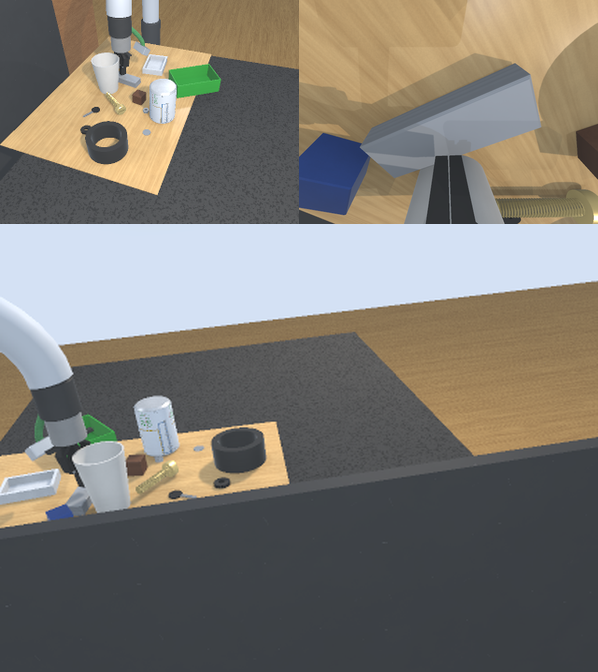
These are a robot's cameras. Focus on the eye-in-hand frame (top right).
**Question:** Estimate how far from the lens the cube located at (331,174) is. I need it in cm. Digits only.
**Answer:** 9.3

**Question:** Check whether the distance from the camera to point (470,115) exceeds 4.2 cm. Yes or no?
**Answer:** Yes.

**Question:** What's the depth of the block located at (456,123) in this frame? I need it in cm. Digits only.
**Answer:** 8.4

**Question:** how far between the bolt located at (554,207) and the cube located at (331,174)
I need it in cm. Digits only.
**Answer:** 18.0

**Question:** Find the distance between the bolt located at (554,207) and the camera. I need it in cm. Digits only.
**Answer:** 14.3

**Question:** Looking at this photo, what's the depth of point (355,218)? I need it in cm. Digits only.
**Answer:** 18.3

